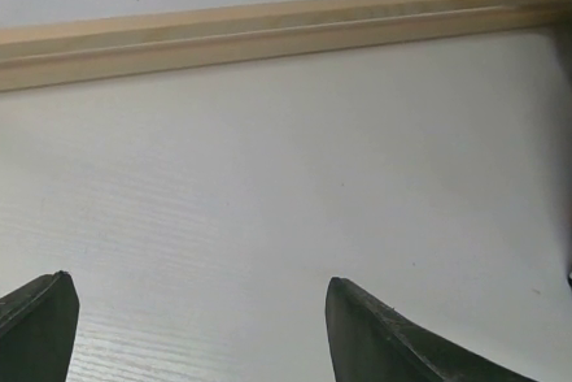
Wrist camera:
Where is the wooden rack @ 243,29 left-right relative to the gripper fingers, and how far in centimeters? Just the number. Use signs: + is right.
1.9
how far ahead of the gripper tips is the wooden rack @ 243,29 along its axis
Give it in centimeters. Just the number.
24.3
